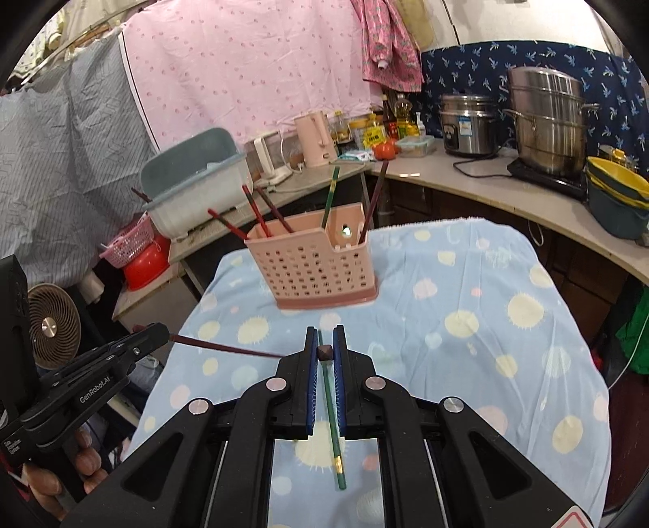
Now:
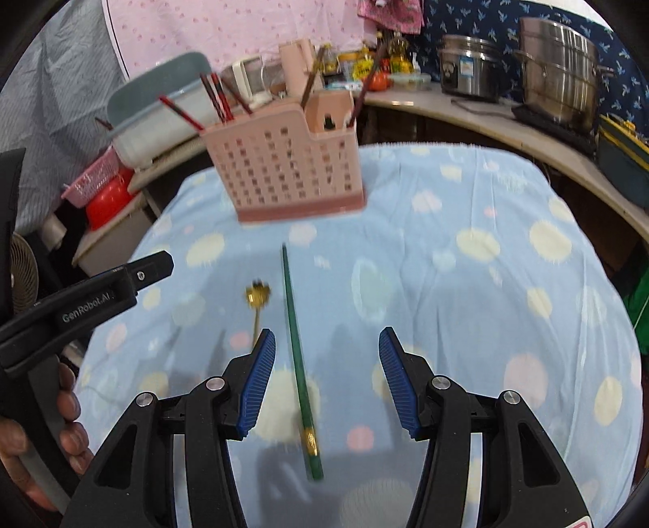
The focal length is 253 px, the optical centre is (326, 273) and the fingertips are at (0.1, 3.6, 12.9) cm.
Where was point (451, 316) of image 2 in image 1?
[435, 381]
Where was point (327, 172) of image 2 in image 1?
[347, 275]
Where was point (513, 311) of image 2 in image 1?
[484, 374]
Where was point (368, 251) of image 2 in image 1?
[378, 335]
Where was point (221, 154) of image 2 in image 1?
[263, 259]
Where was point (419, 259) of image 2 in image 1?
[415, 340]
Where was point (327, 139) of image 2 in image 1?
[345, 252]
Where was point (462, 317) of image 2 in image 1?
[443, 381]
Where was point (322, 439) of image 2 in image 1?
[346, 463]
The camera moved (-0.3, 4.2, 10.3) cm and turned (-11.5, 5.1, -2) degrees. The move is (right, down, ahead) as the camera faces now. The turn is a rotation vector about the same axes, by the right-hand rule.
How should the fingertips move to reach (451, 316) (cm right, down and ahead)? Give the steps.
Same point in image 1: (435, 381)
Lens distortion: too large to triangulate
Depth ≈ 19.3 cm
Right of the camera ≈ 10.6 cm
Down from the camera ≈ 3.6 cm
Offset = (right, down, depth) − fingertips = (10.6, 3.6, 19.3) − (0.1, 3.6, 12.9) = (10.5, 0.0, 6.4) cm
Is that point where the fingertips would close? no
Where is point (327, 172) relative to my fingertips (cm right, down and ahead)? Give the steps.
Same point in image 1: (347, 275)
Lens distortion: too large to triangulate
Depth ≈ 27.7 cm
Right of the camera ≈ 0.2 cm
Down from the camera ≈ -11.7 cm
Offset = (right, down, depth) − fingertips = (0.2, -11.7, 27.7) − (0.1, 3.6, 12.9) = (0.1, -15.3, 14.8) cm
Is that point where the fingertips would close? no
